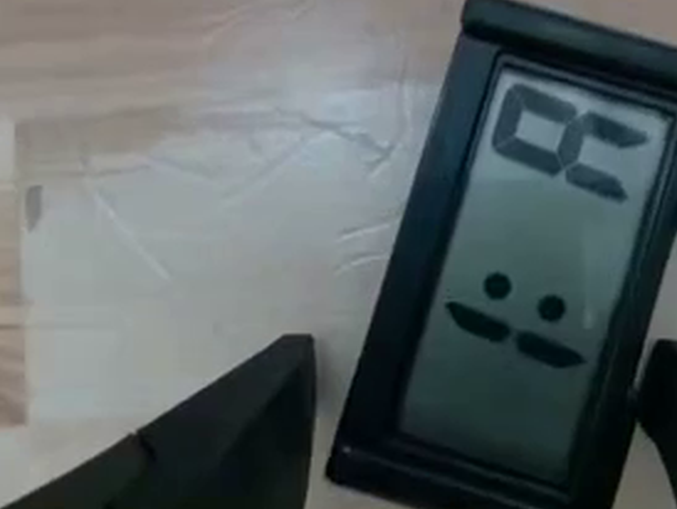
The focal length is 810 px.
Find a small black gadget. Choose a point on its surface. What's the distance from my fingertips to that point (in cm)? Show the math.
Where the fingertips would meet: pixel (488, 369), depth ≈ 10.9 cm
Small black gadget: pixel (547, 268), depth ≈ 10.0 cm
Ahead = object depth − fingertip depth = 10.0 − 10.9 = -0.9 cm
Right of the fingertips ≈ 0.6 cm
Down from the fingertips ≈ -1.4 cm
Total distance = √(ahead² + right² + down²) = √((-0.9)² + 0.6² + (-1.4)²) = 1.8 cm
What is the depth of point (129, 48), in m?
0.116
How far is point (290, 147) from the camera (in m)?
0.113
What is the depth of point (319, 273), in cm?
11.1
